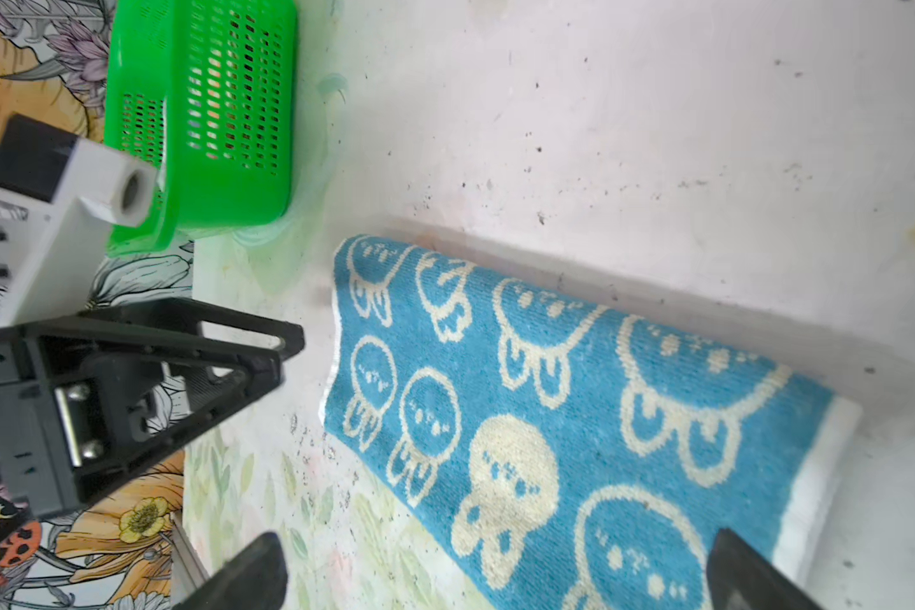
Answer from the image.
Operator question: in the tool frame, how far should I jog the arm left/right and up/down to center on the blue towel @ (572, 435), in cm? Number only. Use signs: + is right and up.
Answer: 3.2, -3.1
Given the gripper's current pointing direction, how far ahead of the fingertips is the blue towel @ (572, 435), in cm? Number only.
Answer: 6.9
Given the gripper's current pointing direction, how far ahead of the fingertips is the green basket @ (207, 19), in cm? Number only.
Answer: 30.9
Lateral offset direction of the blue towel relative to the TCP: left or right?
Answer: right
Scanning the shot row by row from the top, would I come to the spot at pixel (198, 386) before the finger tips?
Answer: yes
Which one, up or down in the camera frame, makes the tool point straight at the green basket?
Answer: up
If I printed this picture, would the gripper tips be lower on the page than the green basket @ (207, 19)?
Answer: yes
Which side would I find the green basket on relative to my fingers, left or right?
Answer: left
